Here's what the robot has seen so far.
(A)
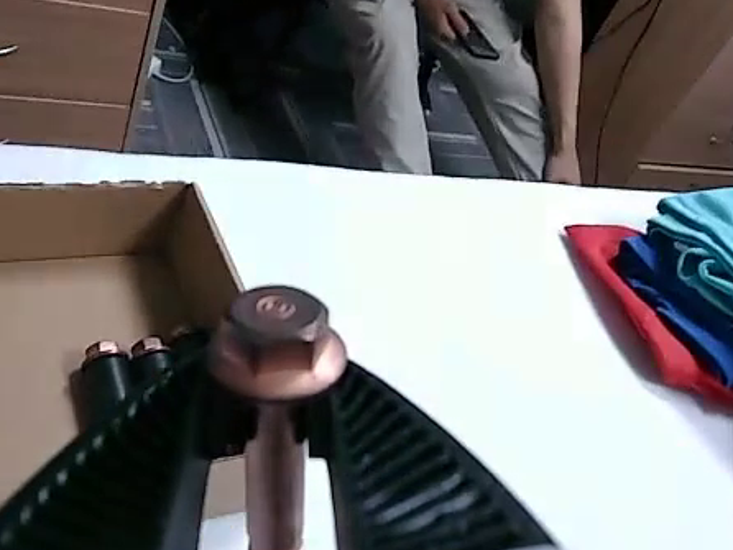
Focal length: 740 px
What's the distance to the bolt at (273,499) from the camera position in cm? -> 13.0 centimetres.
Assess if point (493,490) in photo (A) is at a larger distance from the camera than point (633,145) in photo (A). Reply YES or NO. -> NO.
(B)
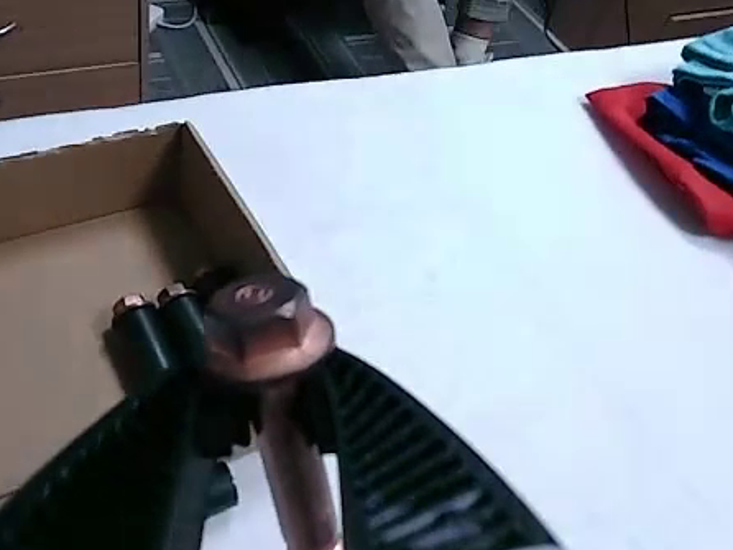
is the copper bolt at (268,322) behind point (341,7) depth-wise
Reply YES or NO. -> NO.
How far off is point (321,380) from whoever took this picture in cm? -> 11.9 centimetres.
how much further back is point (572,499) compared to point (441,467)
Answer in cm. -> 22.9 centimetres.
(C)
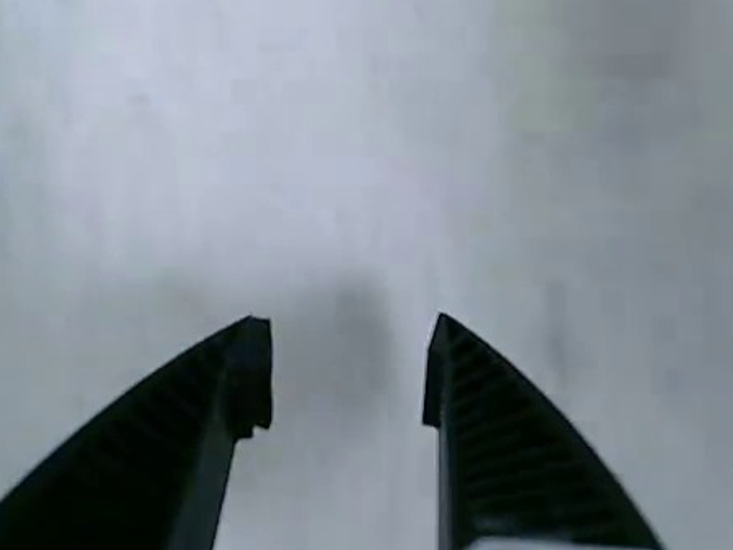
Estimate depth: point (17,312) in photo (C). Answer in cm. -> 14.5 centimetres.
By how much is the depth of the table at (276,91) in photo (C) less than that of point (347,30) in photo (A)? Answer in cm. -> 119.5 centimetres.
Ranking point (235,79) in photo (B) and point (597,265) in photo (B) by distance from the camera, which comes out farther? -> Point (235,79) in photo (B).
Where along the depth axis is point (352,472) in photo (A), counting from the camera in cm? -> 10.0 centimetres.
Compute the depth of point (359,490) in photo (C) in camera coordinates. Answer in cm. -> 14.0 centimetres.
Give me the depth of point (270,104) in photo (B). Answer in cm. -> 45.8 centimetres.
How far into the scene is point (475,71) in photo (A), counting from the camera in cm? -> 143.7 centimetres.
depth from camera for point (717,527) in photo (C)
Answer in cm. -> 13.7 centimetres.
